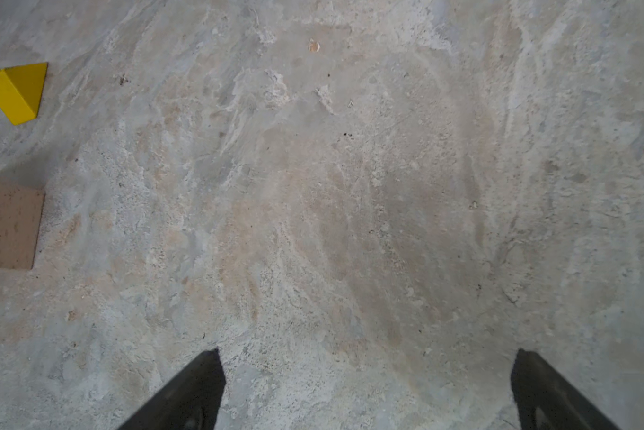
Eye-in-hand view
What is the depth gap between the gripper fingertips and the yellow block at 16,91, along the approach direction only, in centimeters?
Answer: 22.8 centimeters
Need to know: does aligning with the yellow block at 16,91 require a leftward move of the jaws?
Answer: Yes
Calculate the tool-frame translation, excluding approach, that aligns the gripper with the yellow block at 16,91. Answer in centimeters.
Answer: Left: 30.2 centimeters, up: 3.4 centimeters
